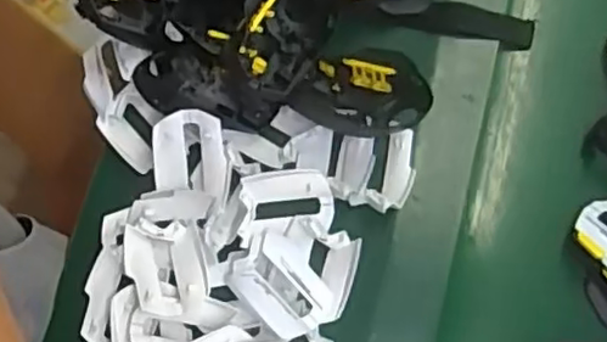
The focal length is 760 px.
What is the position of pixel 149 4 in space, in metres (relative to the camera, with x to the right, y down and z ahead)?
(-0.133, -0.142, 0.656)

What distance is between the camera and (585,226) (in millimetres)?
620

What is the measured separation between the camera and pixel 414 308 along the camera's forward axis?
60.5 cm

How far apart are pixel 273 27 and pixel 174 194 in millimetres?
162

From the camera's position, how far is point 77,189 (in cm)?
85.4

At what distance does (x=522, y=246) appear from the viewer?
0.628m

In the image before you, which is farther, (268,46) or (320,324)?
(268,46)

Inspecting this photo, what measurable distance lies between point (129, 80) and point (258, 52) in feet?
0.357

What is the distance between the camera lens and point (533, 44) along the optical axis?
0.686m

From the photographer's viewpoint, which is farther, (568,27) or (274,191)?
(568,27)

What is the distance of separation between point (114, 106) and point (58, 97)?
0.716 feet

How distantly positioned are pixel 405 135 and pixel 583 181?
0.150 metres

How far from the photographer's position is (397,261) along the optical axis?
611 millimetres

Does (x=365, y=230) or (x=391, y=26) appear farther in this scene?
(x=391, y=26)

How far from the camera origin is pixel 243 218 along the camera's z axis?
23.37 inches

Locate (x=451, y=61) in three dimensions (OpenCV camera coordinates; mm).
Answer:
(123, -91, 669)

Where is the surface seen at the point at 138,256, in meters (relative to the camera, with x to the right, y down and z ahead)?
(-0.129, 0.066, 0.583)

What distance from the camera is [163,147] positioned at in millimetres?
608

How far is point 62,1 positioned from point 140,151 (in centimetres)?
44.1

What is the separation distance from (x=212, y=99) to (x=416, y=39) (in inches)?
7.41

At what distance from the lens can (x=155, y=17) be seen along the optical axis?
0.657m
